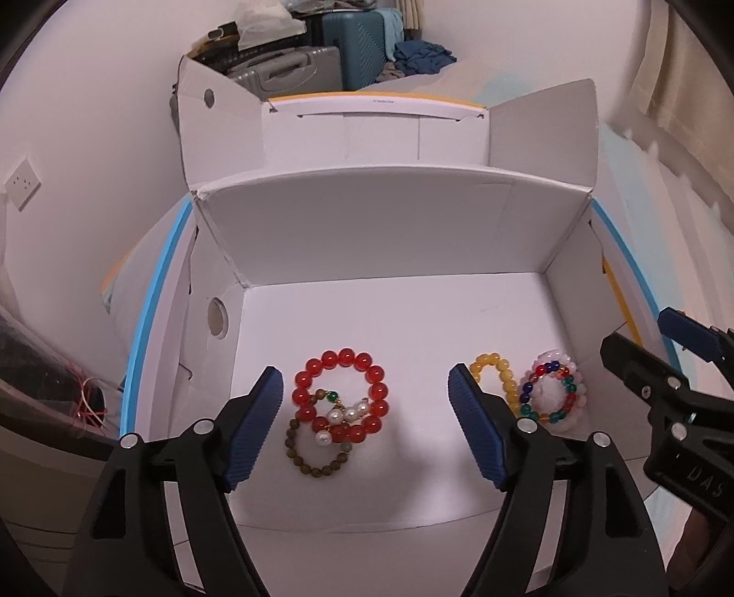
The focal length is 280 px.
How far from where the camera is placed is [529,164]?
0.275 metres

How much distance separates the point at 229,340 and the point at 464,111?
0.434m

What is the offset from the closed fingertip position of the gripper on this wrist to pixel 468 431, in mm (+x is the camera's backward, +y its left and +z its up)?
(42, -37, -12)

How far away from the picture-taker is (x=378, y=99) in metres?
0.326

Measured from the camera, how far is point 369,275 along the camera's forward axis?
0.872 feet

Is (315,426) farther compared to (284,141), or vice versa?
(284,141)

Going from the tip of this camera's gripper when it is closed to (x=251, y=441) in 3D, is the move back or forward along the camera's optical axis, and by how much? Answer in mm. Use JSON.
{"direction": "back", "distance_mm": 53}

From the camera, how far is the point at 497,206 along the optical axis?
200 millimetres

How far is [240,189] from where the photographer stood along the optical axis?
0.563 feet

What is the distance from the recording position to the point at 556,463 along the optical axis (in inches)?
2.15

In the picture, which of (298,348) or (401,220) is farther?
(298,348)

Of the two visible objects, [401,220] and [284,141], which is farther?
[284,141]

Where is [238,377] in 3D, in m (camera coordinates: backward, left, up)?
(-0.219, 0.109, -0.065)

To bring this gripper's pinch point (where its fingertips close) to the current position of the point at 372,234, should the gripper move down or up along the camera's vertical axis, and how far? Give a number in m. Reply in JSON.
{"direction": "up", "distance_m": 0.088}

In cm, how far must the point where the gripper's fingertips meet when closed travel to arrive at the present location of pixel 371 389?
8.4

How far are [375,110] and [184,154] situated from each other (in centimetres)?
28.5

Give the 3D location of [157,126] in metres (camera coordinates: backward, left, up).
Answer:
(-0.484, 0.554, 0.467)

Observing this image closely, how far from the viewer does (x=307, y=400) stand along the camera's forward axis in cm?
20.0

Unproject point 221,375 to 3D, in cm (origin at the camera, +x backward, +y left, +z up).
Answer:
(-19.9, 11.5, -5.9)

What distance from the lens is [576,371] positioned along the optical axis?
21.7cm

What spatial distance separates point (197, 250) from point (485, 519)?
0.300m

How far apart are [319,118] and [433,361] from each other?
34.8 cm

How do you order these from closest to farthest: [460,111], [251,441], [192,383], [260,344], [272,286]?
[251,441] → [192,383] → [260,344] → [272,286] → [460,111]

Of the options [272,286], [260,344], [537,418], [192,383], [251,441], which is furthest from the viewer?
[272,286]

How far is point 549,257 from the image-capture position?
0.832ft

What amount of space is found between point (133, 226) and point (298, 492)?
80.9 cm

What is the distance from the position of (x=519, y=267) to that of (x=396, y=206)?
16.1 centimetres
